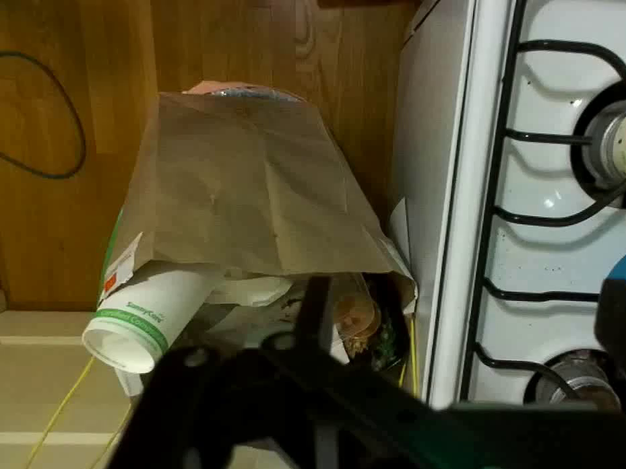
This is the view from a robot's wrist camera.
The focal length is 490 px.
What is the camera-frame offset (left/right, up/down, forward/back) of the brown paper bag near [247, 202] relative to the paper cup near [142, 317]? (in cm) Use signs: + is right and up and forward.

5.8, 9.9, 10.0

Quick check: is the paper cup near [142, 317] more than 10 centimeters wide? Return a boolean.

False

